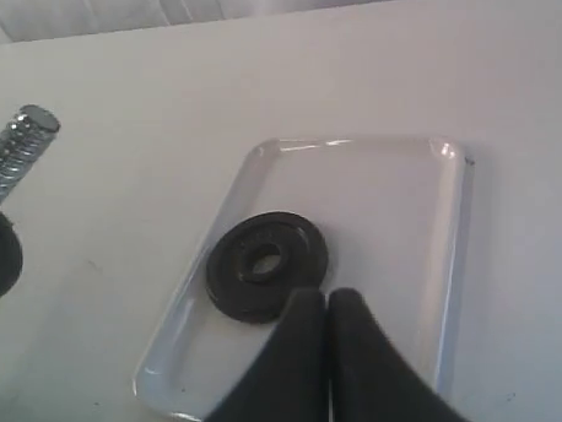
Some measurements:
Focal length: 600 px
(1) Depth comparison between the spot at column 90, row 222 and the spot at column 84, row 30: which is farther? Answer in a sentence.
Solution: Of the two, the spot at column 90, row 222 and the spot at column 84, row 30, the farther is the spot at column 84, row 30.
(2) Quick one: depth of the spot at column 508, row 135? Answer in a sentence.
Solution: As far as I can tell, the spot at column 508, row 135 is 19.1 inches from the camera.
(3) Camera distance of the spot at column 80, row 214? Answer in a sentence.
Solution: The spot at column 80, row 214 lies at roughly 21.8 inches from the camera.
